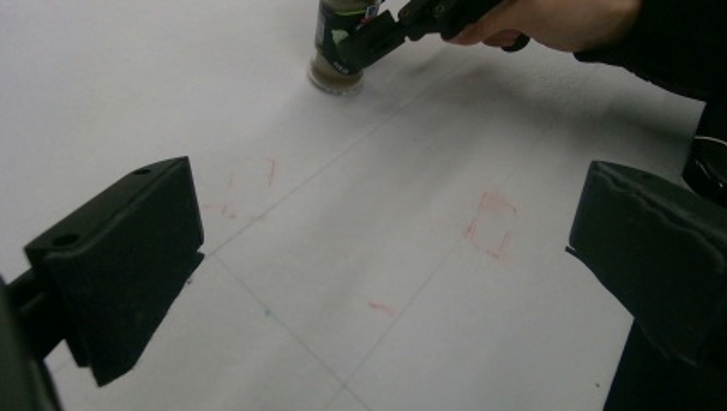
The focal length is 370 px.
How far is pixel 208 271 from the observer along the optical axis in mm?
185

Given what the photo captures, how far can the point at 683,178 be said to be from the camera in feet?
1.011

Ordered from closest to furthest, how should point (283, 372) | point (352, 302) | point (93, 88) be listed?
point (283, 372), point (352, 302), point (93, 88)

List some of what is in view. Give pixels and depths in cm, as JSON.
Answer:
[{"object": "jar", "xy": [336, 52], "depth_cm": 24.1}]

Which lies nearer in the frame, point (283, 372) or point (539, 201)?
point (283, 372)

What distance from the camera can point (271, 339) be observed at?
0.571 feet

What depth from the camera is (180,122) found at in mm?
230

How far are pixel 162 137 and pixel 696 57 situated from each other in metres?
0.347

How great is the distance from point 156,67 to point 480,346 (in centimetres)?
26.8

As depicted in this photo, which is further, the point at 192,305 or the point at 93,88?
the point at 93,88

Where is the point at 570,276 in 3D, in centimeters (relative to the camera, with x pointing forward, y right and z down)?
(23.1, 12.9, 4.4)

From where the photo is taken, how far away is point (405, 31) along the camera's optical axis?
22.5cm

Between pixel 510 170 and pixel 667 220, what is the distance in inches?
8.39

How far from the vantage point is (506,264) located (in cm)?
22.5

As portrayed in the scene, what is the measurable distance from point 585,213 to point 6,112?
287mm

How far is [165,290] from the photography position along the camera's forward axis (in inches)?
2.93

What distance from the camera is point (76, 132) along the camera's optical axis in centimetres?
21.1

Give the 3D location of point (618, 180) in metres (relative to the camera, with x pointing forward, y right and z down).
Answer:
(0.075, 0.052, -0.005)
